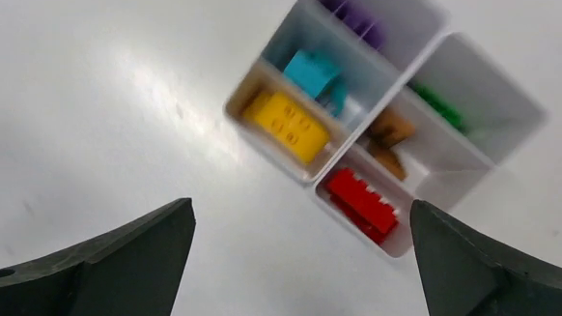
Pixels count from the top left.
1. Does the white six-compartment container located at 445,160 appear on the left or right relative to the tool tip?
Hmm, right.
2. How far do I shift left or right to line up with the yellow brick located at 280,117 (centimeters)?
Probably 2.3 cm left.
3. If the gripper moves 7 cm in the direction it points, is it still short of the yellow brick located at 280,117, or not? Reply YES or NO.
YES
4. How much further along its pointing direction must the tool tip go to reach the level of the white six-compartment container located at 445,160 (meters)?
0.129 m from the fingertips.
